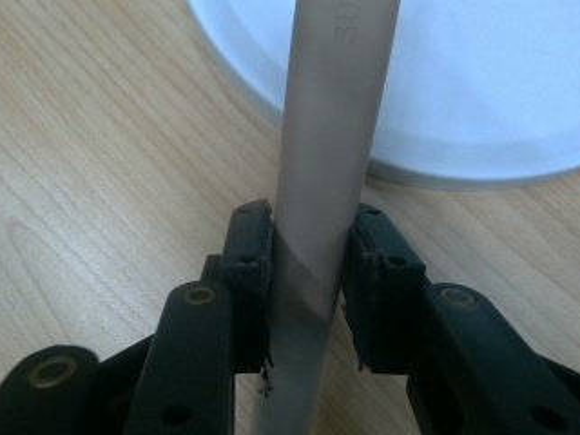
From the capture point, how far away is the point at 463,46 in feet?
0.450

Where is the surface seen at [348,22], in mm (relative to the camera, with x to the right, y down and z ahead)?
(10, -33, 67)

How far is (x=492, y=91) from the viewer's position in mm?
135

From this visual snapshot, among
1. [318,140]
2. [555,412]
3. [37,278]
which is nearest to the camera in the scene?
[555,412]

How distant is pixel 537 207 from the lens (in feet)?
0.461

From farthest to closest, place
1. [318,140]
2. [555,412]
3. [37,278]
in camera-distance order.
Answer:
1. [37,278]
2. [318,140]
3. [555,412]

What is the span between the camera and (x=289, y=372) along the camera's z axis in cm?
9.3

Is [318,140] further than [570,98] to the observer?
No

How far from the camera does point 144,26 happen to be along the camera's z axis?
142 millimetres

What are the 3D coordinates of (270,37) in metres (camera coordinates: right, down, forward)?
(-0.007, -0.061, 0.133)

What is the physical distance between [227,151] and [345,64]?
0.242 feet

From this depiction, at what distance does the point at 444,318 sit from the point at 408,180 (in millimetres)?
76

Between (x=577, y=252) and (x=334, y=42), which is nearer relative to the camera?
(x=334, y=42)

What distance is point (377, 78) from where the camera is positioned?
0.235 feet

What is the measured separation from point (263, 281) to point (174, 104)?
0.287 feet

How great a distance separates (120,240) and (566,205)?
15.3cm

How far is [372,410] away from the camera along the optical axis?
12.6 centimetres

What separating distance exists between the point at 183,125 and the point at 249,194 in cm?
3.4

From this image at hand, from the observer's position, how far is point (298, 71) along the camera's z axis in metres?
0.071

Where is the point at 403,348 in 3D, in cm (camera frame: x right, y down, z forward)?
(2.2, 2.6, 8.0)

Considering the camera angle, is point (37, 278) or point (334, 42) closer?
point (334, 42)

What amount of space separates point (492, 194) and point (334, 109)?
0.303 feet

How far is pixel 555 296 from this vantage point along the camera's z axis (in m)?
0.136
